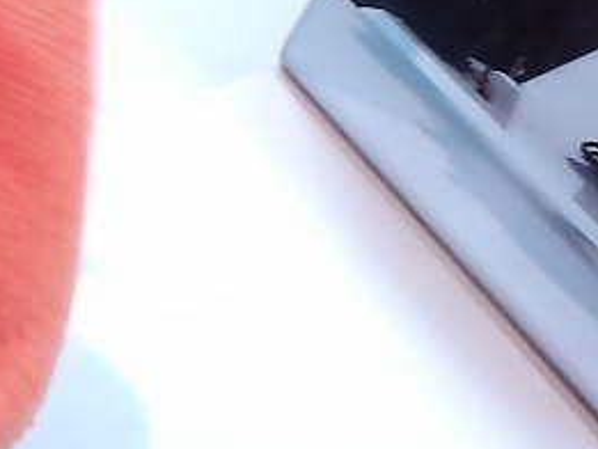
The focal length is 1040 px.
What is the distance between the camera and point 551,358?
0.349 metres

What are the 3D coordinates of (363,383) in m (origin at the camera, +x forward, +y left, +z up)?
(0.327, -0.019, -0.049)

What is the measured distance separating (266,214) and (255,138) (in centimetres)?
3.4

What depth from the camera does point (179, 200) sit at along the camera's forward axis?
35.2 cm

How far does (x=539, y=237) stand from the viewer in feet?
1.124

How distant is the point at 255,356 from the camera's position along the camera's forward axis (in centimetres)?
32.3

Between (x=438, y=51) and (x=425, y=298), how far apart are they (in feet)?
0.270

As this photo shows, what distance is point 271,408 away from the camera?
314mm

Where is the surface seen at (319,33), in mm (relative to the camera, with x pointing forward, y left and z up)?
(385, -8, 71)

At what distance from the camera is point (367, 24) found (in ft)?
1.213

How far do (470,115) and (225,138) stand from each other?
8.6 centimetres

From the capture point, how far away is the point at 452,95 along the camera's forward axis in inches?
13.90

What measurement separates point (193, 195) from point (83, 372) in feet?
0.255

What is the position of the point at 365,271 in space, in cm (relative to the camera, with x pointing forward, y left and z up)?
(35.3, -2.2, -1.5)

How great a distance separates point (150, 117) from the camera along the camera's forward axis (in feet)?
1.218

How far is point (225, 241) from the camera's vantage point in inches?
13.65

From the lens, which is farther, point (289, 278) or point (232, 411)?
point (289, 278)

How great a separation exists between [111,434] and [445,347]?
11.2cm

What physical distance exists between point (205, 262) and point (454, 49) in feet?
0.355
